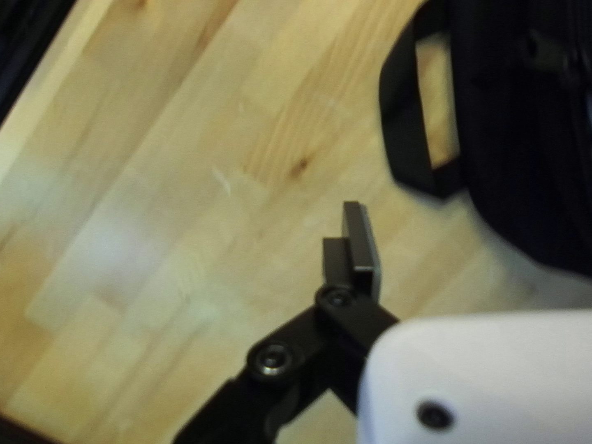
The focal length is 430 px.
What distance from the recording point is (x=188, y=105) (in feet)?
0.880

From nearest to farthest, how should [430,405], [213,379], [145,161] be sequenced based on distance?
[430,405] < [145,161] < [213,379]

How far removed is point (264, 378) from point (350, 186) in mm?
204

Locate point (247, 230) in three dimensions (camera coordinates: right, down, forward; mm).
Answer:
(-32, 5, 294)

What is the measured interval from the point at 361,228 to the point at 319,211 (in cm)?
16.4

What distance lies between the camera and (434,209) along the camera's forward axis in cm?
28.7

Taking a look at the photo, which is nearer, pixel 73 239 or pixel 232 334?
pixel 73 239

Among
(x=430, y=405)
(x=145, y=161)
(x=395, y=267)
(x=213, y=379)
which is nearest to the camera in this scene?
(x=430, y=405)

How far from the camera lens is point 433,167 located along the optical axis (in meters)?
0.276

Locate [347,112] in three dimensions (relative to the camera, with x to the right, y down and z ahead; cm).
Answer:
(3.2, -6.8, 26.8)

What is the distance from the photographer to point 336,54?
0.257 meters

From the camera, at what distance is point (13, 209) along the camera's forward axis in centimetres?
29.2

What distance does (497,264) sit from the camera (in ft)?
0.985

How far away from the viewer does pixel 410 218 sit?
0.290 meters

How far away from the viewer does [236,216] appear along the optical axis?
291mm

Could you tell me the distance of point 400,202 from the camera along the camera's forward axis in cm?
28.6

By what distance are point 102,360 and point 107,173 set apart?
144mm

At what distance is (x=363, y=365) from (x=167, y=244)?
0.234m

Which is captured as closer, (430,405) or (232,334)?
(430,405)

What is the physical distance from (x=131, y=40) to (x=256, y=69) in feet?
0.244

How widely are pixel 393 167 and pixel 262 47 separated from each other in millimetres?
108

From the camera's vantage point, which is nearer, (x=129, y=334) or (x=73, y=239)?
(x=73, y=239)

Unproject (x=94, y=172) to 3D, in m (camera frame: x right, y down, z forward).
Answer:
(-0.129, -0.032, 0.283)
